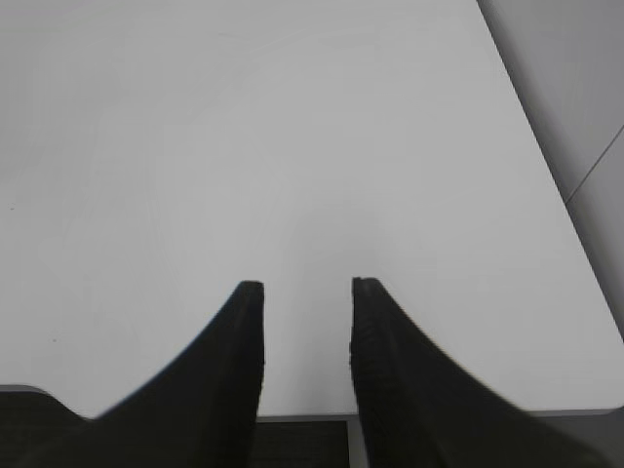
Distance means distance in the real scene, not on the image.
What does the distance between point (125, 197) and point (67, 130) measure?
0.354 ft

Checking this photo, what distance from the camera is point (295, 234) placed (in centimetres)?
41.6

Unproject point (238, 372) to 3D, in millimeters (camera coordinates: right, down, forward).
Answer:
(-13, 28, 85)

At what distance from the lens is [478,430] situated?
62 millimetres

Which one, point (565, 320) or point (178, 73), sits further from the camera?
point (178, 73)

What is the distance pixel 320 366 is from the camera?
1.151 ft

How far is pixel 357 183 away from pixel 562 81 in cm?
25.4

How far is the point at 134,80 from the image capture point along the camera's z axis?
1.704 feet

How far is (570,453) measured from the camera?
0.056 m

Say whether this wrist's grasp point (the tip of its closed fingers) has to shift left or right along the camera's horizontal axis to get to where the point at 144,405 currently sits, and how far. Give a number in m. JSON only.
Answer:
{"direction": "left", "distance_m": 0.023}

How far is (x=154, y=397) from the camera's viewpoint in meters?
0.072

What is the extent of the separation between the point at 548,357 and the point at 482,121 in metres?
0.255

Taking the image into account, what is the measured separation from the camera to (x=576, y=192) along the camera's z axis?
48.1 centimetres

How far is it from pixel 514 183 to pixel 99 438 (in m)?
0.462

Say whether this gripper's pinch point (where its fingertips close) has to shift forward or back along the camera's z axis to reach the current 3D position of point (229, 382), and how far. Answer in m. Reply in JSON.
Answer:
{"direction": "back", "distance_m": 0.044}

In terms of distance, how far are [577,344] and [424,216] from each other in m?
0.155

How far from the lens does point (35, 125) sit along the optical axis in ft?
1.557

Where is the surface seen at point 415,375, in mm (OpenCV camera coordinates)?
(16, 26, 77)

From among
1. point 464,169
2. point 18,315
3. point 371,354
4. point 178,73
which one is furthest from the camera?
point 178,73

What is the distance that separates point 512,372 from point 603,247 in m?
0.171

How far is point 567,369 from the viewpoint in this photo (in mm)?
359

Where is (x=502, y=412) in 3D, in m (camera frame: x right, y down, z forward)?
(0.026, 0.027, 0.067)

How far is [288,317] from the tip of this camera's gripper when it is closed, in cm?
25.6

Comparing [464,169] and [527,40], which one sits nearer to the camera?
[464,169]

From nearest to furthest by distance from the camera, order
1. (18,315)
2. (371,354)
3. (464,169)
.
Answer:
(371,354) → (18,315) → (464,169)

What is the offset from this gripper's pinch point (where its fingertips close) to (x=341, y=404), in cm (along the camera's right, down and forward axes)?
(2.0, 10.6, 21.5)

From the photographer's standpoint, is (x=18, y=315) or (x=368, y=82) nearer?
(x=18, y=315)
